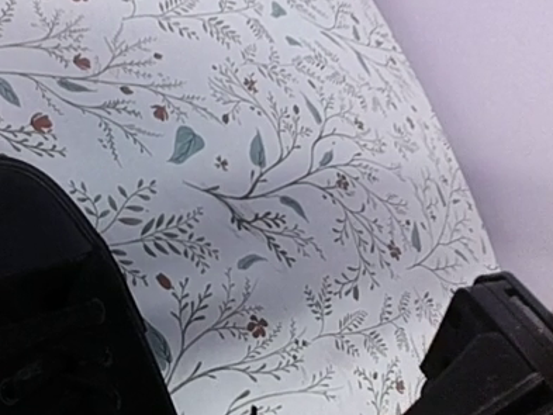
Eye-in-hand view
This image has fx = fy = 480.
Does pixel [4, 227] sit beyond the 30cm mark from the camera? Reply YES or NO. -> NO.
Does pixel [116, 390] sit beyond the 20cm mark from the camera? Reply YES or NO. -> NO.
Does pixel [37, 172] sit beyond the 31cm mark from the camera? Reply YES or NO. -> NO.
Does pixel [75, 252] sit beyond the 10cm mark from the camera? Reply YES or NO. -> YES.
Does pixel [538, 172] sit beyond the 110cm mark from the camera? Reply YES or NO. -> NO.
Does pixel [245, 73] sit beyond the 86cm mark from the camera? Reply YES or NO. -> NO.
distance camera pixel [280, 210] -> About 31.8cm.
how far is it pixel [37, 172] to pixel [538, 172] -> About 60.9cm.
